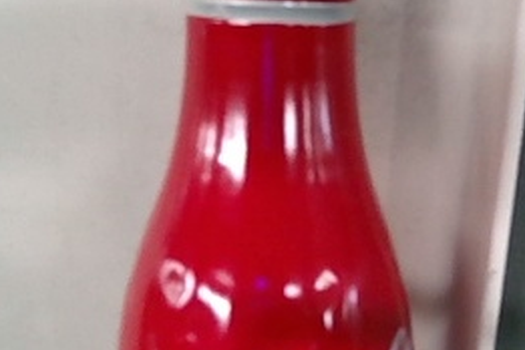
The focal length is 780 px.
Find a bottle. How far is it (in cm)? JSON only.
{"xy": [264, 338], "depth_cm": 11.9}
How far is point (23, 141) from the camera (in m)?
0.175
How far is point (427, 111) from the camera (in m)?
0.165
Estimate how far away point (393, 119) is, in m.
0.166
